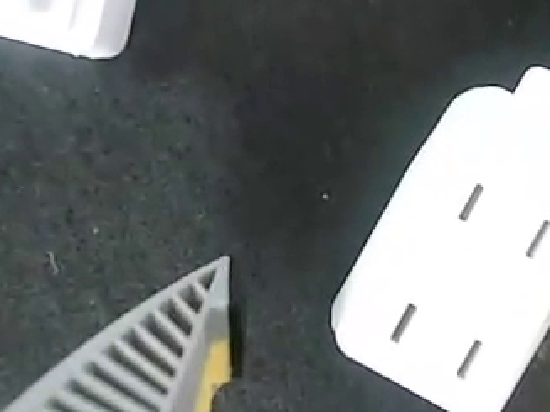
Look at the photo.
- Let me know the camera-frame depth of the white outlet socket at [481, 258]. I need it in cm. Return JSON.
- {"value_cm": 11.8}
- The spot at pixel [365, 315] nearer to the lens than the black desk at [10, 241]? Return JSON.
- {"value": true}
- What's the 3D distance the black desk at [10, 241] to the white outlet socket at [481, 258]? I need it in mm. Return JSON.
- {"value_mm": 87}
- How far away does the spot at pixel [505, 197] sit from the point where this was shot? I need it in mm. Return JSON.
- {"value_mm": 117}
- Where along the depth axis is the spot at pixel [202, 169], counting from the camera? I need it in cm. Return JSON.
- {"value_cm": 14.2}
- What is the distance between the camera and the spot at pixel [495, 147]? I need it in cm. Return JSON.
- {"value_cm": 11.7}
